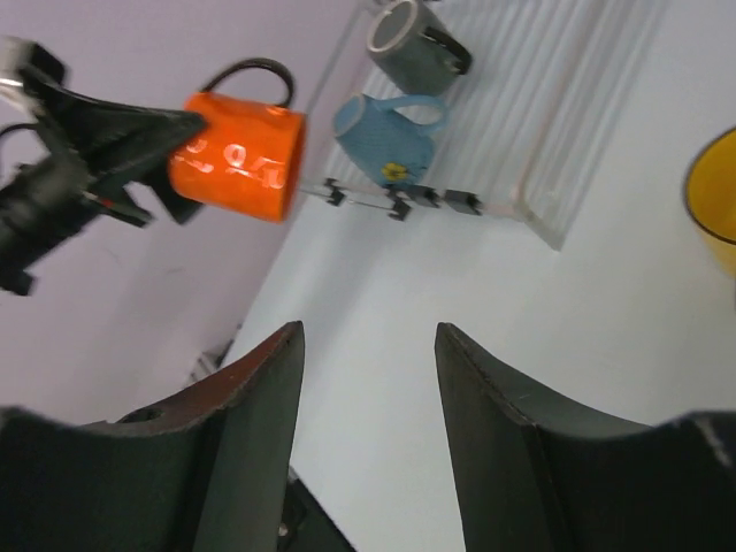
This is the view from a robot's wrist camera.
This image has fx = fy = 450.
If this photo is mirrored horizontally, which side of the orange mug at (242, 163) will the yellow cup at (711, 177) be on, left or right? left
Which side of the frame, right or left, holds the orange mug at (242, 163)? left
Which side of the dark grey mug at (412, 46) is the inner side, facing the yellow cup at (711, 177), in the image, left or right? right
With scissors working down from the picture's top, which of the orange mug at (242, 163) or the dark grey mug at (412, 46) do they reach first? the dark grey mug
